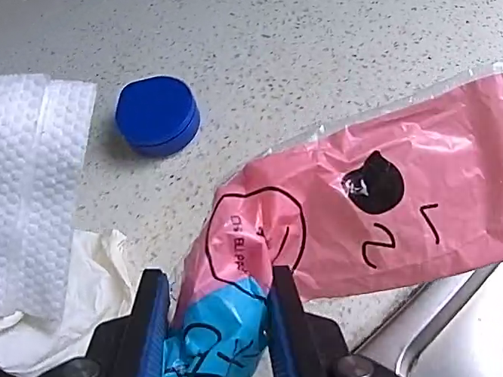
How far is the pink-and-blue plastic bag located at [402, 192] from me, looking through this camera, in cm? ~9.6 centimetres
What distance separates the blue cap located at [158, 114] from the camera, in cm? ~23.3 centimetres
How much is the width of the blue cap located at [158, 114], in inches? ~1.7 inches
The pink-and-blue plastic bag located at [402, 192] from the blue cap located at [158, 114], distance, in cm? ~15.8 centimetres
